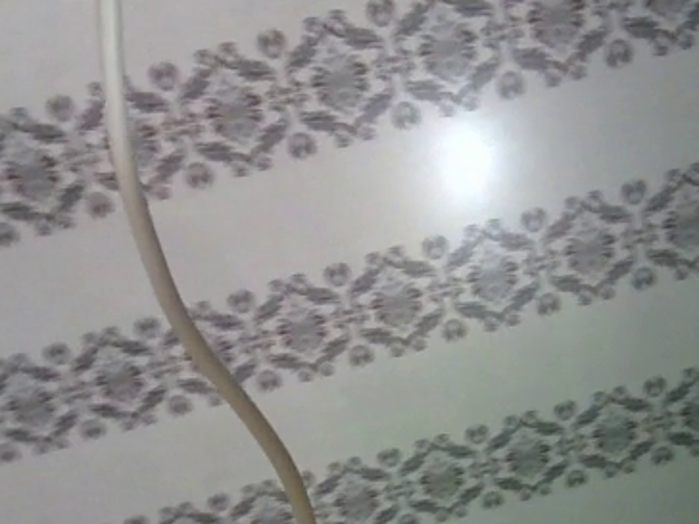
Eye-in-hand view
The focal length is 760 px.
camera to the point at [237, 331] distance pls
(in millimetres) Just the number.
457

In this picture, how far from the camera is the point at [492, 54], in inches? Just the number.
16.6

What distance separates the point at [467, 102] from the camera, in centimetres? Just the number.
42.8

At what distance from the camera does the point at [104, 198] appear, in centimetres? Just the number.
42.5

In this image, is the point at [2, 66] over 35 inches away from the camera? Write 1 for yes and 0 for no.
0

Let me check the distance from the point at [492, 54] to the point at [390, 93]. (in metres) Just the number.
0.058

